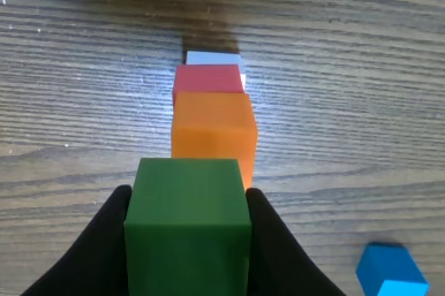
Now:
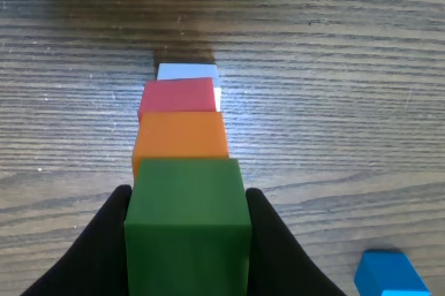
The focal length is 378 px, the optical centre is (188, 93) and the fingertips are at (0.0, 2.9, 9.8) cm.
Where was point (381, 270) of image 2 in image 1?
[383, 263]
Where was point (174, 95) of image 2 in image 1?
[203, 79]
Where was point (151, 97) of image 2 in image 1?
[183, 78]
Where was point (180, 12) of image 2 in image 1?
[210, 3]
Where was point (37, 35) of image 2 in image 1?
[76, 17]
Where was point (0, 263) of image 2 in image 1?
[21, 233]
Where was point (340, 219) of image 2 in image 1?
[347, 211]
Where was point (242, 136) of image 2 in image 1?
[259, 125]
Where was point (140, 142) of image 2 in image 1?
[173, 121]
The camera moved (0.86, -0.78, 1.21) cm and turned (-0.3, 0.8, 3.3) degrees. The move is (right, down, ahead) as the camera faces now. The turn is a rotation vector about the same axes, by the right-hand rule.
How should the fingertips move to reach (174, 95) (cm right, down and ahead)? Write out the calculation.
In image 1: (203, 79)
Lens distortion: small
With the camera's turn undone = (203, 79) rotated by (0.3, -0.8, -3.3) degrees = (197, 76)
Disparity in x = 197 - 174 = 23 px
Pixels from centre = 197 - 188 = 9 px
Depth = (focal length · move right - pixels from centre · move ahead) / disparity = (378 · 0.86 - 9 · 1.21) / 23 = (325.08 - 10.89) / 23 = 314.19 / 23 = 13.7 cm
Right of the camera = (x - centre x) · depth / focal length = (174 - 188) · 13.7 / 378 = -0.5 cm
Down from the camera = (y - centre y) · depth / focal length = (95 - 93) · 13.7 / 378 = 0.1 cm
From the fingertips = (right, down, depth) - fingertips = (-0.5, 0.1, 13.7) - (0.0, 2.9, 9.8) = (-0.5, -2.8, 3.9) cm
Is that point where the fingertips would close? no
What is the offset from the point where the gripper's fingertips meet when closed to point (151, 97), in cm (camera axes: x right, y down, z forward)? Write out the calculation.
In image 1: (183, 78)
Lens distortion: small
With the camera's turn undone = (183, 78) rotated by (0.3, -0.8, -3.3) degrees = (177, 76)
Disparity in x = 177 - 151 = 26 px
Pixels from centre = 177 - 188 = -11 px
Depth = (focal length · move right - pixels from centre · move ahead) / disparity = (378 · 0.86 - (-11) · 1.21) / 26 = (325.08 - (-13.31)) / 26 = 338.39 / 26 = 13.0 cm
Right of the camera = (x - centre x) · depth / focal length = (151 - 188) · 13.0 / 378 = -1.3 cm
Down from the camera = (y - centre y) · depth / focal length = (97 - 93) · 13.0 / 378 = 0.1 cm
From the fingertips = (right, down, depth) - fingertips = (-1.3, 0.1, 13.0) - (0.0, 2.9, 9.8) = (-1.3, -2.8, 3.2) cm
Is that point where the fingertips would close? no
